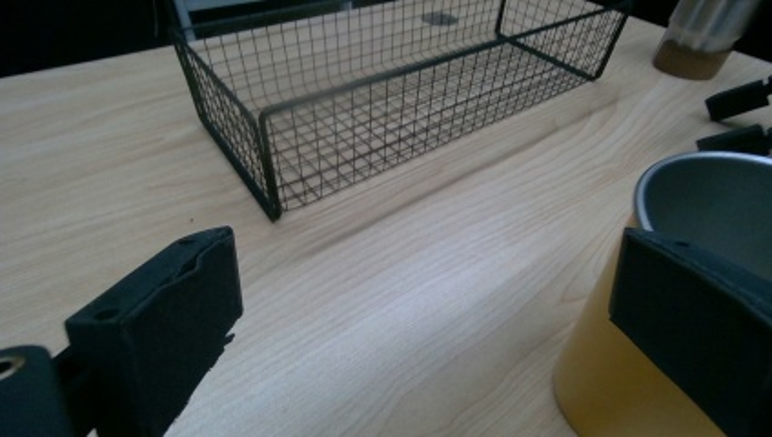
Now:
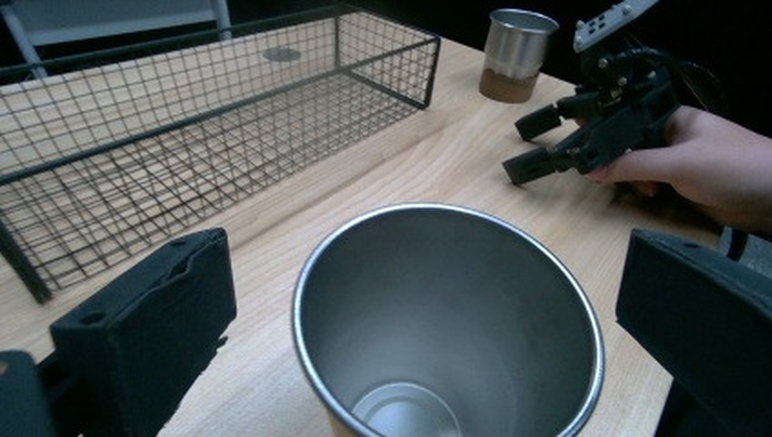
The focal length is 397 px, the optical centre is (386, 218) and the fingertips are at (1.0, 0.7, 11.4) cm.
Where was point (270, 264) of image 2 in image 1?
[462, 214]
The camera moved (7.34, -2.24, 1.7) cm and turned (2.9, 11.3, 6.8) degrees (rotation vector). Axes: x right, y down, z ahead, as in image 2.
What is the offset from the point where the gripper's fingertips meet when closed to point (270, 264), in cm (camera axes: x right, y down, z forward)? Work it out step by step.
Match in image 1: (462, 214)
Lens distortion: small
With the camera's turn undone = (462, 214) rotated by (-2.9, -11.3, -6.8) degrees = (383, 230)
Parallax in x = 383 − 270 = 113 px
Pixels from centre = 383 − 386 = -3 px
Depth = (focal length × move right − pixels from centre × move ahead) / parallax = (397 × 7.34 − (-3) × 1.7) / 113 = (2913.98 − (-5.1)) / 113 = 2919.08 / 113 = 25.8 cm
Right of the camera = (x − centre x) × depth / focal length = (270 − 386) × 25.8 / 397 = -7.5 cm
Down from the camera = (y − centre y) × depth / focal length = (264 − 218) × 25.8 / 397 = 3.0 cm
From the fingertips = (right, down, depth) − fingertips = (-7.5, 3.0, 25.8) − (1.0, 0.7, 11.4) = (-8.5, 2.3, 14.4) cm
Would the fingertips close on that exact spot? no
